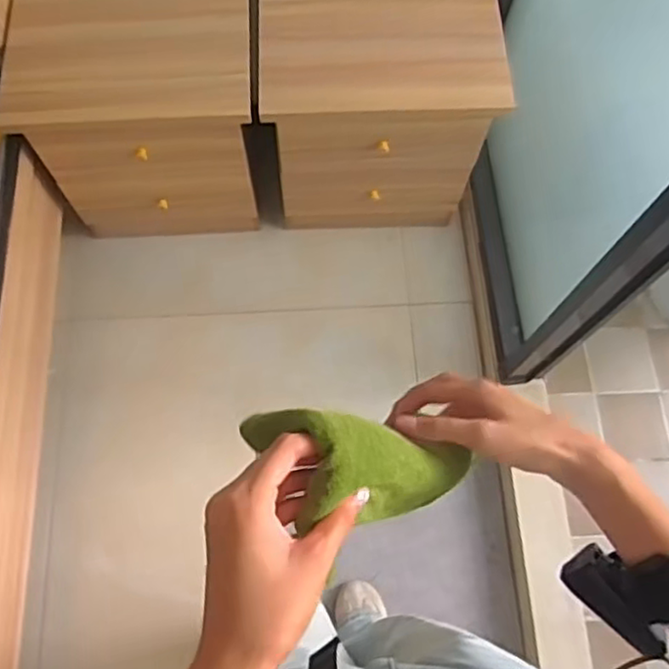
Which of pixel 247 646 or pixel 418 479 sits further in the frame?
pixel 418 479

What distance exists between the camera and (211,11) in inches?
54.01

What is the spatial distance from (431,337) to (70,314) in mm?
894

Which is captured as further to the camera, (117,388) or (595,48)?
(117,388)

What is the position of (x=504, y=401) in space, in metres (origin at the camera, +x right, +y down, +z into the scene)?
(0.115, 0.045, 0.451)

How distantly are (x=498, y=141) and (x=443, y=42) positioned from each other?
368 mm

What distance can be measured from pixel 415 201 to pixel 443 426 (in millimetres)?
1130

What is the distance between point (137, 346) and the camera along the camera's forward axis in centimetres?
155.4

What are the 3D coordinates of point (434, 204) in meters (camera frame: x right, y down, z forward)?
(0.229, -0.298, 1.502)

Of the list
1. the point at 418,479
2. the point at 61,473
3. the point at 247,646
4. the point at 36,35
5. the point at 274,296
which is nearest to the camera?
the point at 247,646

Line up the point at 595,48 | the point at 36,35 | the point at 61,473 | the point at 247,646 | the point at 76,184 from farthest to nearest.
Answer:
the point at 61,473 → the point at 76,184 → the point at 36,35 → the point at 595,48 → the point at 247,646

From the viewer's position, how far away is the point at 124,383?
5.107ft

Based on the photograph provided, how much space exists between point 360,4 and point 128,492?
1203mm

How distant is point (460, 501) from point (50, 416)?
95.0 cm

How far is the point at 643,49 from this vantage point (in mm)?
969

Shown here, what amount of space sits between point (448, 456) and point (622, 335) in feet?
4.33

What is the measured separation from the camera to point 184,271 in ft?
5.39

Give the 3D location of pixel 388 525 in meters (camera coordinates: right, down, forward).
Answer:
(0.117, 0.413, 1.443)

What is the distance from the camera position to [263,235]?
1.65 metres

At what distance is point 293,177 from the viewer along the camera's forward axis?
4.740ft

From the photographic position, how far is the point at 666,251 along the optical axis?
2.858 feet

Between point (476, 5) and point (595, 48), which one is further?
point (476, 5)

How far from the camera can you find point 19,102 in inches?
46.52
